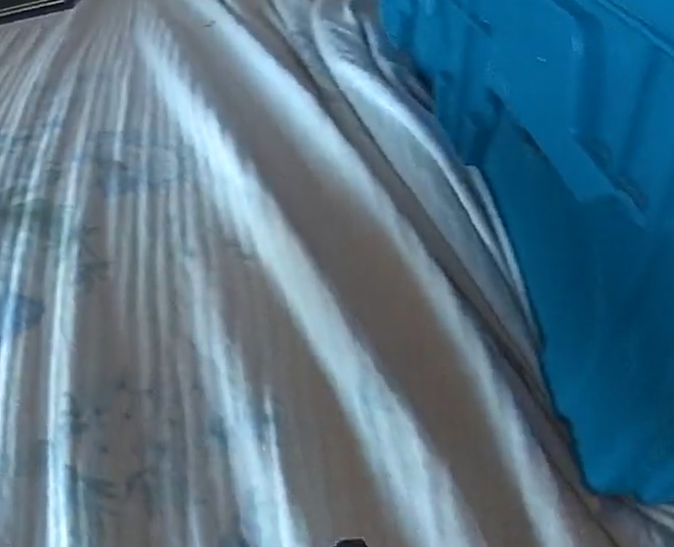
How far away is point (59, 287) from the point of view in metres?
0.271

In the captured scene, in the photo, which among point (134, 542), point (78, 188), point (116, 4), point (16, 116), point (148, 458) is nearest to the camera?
point (134, 542)

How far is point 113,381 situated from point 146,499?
5.5 cm

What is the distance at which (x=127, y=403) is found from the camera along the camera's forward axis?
8.95 inches

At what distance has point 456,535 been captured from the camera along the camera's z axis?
202mm

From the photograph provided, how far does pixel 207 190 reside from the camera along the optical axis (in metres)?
0.334

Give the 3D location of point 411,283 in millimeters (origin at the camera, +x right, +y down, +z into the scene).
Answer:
(34, 4, 287)

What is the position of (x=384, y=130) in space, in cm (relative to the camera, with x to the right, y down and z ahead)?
(3.1, -8.6, 37.7)

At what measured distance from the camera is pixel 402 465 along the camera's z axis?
219 mm

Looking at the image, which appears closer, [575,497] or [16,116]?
[575,497]

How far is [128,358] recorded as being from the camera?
0.243 meters

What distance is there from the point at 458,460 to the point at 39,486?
154 millimetres

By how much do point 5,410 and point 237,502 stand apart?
10.1 centimetres

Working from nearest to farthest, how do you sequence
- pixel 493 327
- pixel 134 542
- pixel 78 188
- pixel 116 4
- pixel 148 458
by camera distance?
pixel 134 542 < pixel 148 458 < pixel 493 327 < pixel 78 188 < pixel 116 4

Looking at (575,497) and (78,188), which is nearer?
(575,497)

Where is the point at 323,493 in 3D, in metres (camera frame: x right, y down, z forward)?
(-0.003, 0.075, 0.209)

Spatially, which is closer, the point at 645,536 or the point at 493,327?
the point at 645,536

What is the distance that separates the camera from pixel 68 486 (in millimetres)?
198

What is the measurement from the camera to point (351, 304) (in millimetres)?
273

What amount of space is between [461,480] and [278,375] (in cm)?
8.1

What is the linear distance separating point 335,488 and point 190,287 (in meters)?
0.116

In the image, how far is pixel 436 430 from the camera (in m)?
0.232

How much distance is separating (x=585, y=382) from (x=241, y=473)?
0.134 m
